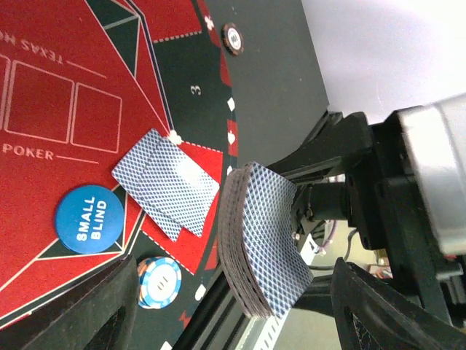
the blue-and-white chip seen at column 160, row 281 fingertip range: 15.8 centimetres.
the brown chip seen at column 233, row 38 fingertip range: 33.4 centimetres.
